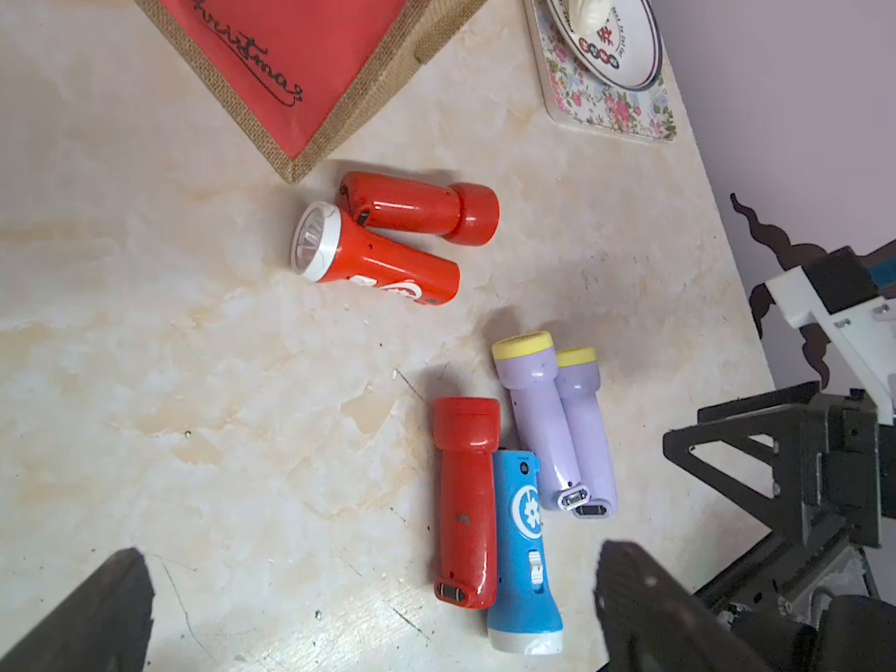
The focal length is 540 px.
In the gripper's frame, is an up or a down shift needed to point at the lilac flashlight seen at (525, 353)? down
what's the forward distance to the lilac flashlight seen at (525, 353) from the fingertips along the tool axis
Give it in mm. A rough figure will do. approx. 268 mm
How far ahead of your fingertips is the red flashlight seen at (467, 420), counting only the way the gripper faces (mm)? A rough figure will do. approx. 215 mm
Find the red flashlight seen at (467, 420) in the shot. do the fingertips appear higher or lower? lower
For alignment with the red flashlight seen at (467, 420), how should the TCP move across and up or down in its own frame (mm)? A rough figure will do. 65 mm to the right, 150 mm down
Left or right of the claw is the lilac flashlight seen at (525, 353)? right
